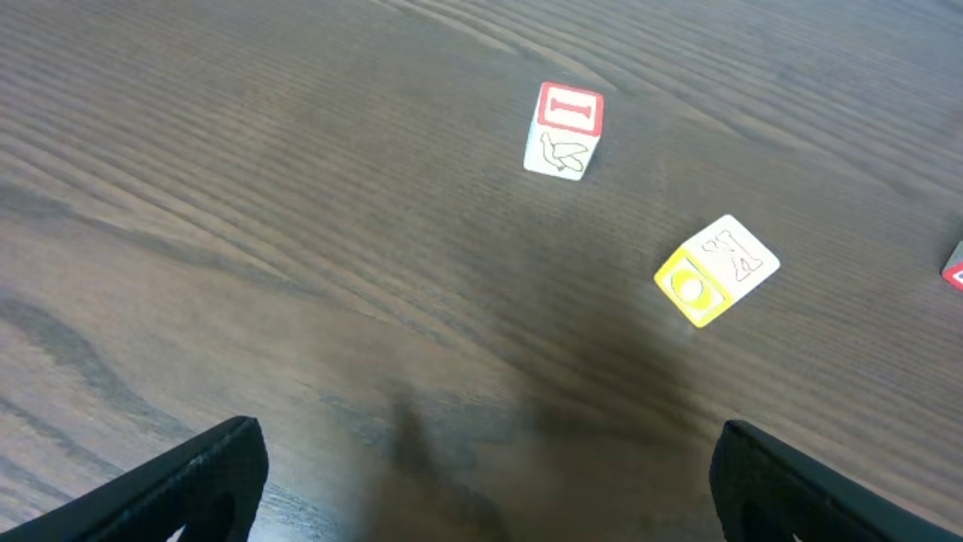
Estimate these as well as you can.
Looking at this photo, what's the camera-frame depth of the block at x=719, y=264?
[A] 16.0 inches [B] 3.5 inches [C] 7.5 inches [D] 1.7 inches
[C]
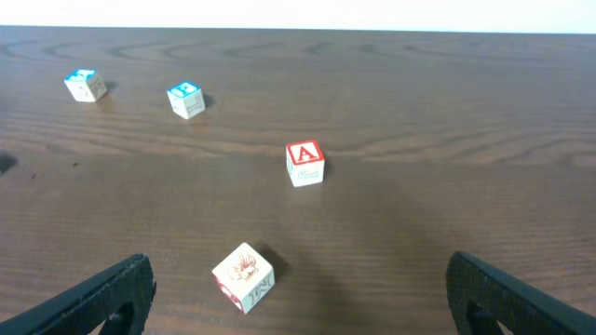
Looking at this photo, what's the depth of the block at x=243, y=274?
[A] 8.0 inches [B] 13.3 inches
[A]
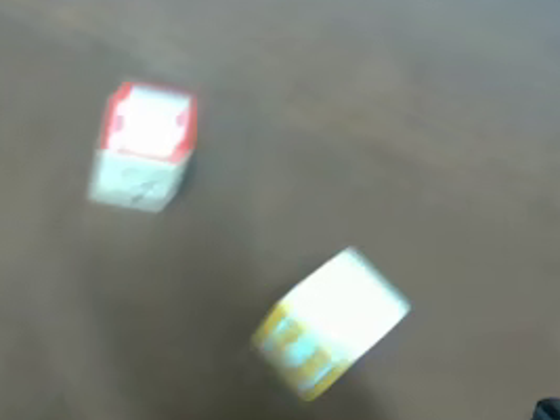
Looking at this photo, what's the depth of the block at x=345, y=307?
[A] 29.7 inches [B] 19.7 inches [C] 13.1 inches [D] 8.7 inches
[D]
